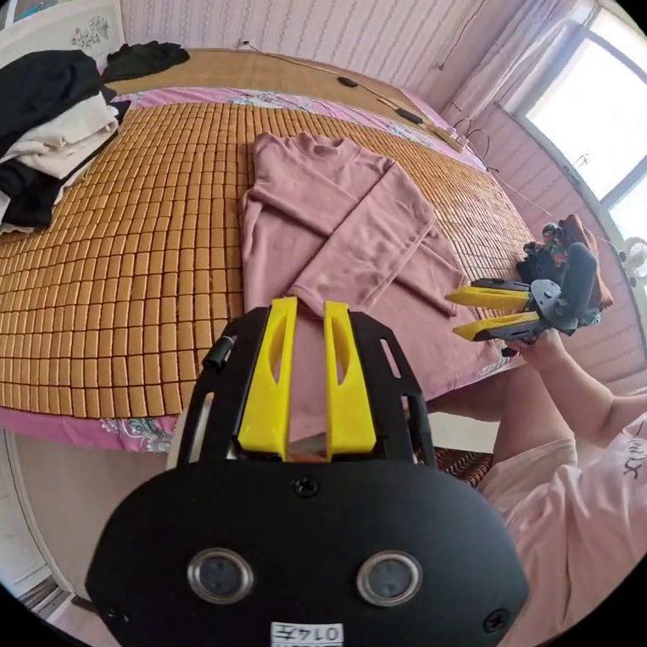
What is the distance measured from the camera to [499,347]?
0.45 m

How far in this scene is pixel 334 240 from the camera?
15.18 inches

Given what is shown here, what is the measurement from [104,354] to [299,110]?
0.82 m

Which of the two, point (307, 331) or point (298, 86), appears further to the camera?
point (298, 86)

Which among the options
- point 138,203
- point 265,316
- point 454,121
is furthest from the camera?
point 454,121

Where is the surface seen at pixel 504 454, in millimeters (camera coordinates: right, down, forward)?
(350, 262, 351)

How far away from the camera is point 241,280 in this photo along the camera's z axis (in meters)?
0.32

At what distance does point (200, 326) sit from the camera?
28.0 centimetres

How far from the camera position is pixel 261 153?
0.41 m

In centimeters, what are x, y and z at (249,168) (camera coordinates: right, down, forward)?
(-14.9, -30.9, 40.2)

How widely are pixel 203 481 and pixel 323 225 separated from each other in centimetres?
39.6

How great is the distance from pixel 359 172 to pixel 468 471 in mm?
695

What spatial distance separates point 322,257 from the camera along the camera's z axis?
1.199 ft

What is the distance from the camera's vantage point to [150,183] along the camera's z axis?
316 mm

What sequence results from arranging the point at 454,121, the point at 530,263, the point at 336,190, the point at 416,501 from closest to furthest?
1. the point at 416,501
2. the point at 336,190
3. the point at 530,263
4. the point at 454,121

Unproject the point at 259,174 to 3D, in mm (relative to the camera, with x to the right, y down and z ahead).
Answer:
(-120, -279, 385)

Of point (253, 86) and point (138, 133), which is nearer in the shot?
point (138, 133)

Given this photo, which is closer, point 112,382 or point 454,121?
point 112,382

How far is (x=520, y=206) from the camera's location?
3.924 ft

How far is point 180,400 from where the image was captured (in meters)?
0.24

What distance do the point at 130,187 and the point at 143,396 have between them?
366 mm

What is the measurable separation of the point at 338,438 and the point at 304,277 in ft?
0.97

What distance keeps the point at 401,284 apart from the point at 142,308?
40.9 centimetres
